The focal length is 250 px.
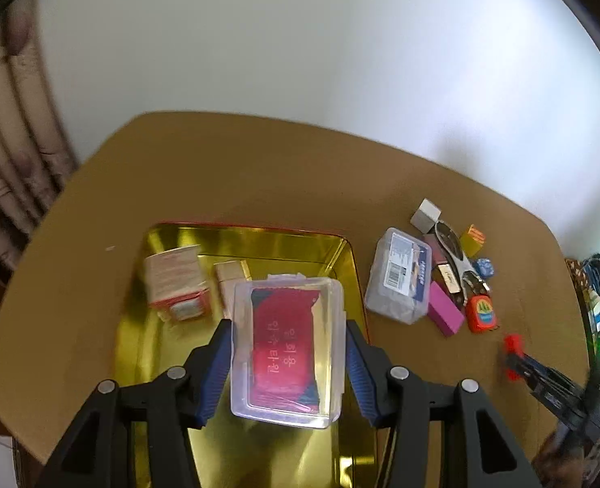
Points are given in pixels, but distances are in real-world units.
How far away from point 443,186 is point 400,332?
32.2 centimetres

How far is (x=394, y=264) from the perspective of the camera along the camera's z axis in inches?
9.02

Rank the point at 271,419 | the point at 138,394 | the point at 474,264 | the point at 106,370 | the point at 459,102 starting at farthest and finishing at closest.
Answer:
the point at 459,102 → the point at 474,264 → the point at 106,370 → the point at 271,419 → the point at 138,394

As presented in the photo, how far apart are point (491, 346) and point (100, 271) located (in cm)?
46.1

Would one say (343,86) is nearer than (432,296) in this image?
No

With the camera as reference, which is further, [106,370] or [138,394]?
[106,370]

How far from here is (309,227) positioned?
0.973ft

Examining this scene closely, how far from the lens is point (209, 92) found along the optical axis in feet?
1.218

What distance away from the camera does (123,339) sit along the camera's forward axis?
0.137 metres

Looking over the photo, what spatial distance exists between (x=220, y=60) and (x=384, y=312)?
440mm

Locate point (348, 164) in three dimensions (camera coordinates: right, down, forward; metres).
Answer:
(0.079, -0.129, 0.385)

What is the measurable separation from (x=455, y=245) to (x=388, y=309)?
145 mm

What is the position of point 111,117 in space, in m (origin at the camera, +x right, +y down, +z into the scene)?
(-0.433, -0.307, 0.394)

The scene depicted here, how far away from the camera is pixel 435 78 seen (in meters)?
0.301

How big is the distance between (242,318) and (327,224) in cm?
21.4

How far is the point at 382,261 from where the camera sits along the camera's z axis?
0.233m

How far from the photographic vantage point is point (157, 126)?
36.6 centimetres

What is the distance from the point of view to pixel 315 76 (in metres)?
0.340

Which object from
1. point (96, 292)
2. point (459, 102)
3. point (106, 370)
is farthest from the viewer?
point (459, 102)

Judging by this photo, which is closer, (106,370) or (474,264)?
(106,370)

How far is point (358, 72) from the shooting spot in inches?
12.76

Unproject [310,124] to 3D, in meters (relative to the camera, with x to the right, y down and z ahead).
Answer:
(0.022, -0.223, 0.425)

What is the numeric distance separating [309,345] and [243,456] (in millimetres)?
145
